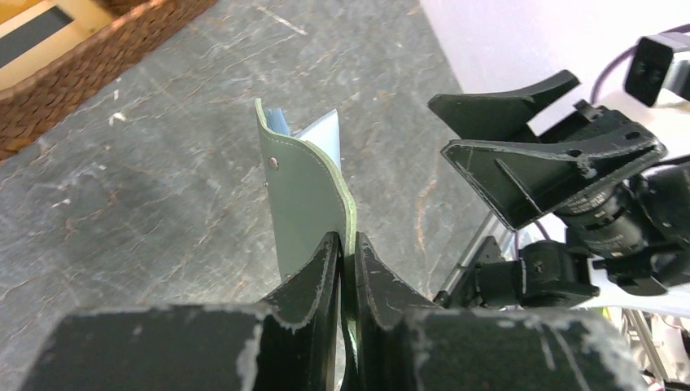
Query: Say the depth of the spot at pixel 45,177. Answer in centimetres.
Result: roughly 22.2 centimetres
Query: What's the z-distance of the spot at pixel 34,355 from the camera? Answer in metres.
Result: roughly 0.200 metres
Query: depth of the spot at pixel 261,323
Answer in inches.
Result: roughly 1.4 inches
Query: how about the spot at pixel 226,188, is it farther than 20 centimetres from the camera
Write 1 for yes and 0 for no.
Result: 1
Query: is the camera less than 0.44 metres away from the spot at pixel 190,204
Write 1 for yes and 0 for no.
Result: 1
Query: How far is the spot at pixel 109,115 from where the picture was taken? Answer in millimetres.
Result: roughly 255 millimetres
